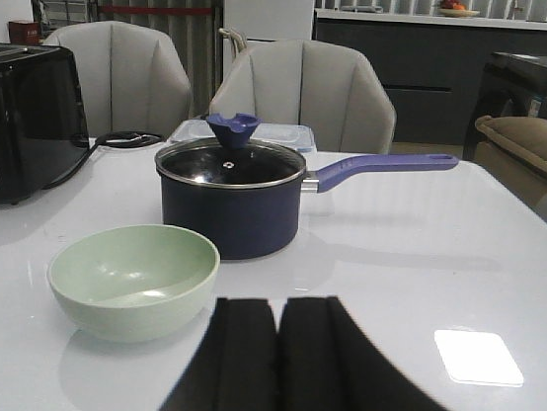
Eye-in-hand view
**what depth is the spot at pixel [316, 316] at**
108 millimetres.

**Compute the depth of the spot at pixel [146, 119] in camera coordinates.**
1540 millimetres.

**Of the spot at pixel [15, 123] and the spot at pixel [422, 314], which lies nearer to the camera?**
The spot at pixel [422, 314].

